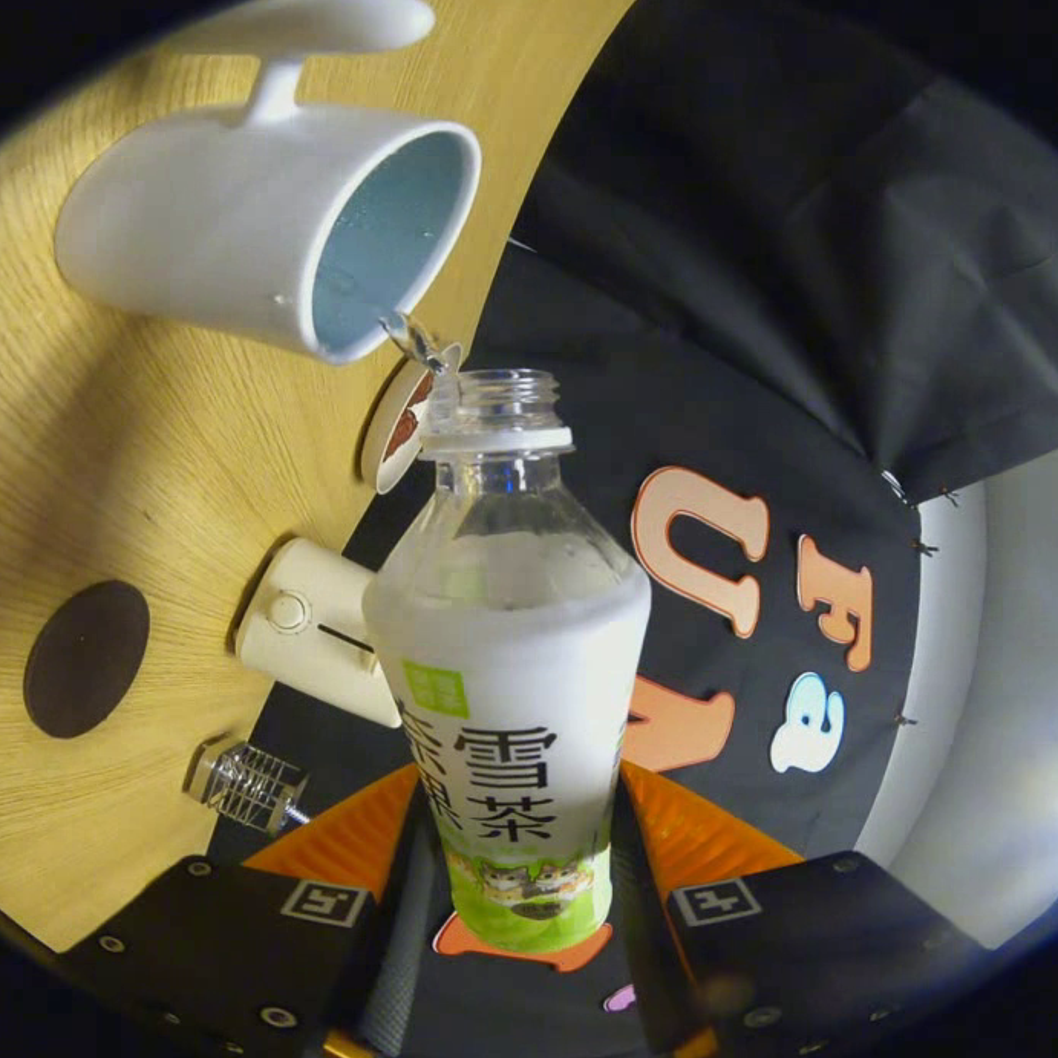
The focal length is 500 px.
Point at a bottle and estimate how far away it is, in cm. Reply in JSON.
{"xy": [509, 591], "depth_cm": 8.2}
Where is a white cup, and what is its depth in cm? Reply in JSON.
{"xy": [311, 262], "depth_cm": 5.8}
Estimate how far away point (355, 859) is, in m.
0.085
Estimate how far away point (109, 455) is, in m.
0.159
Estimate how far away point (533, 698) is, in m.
0.083
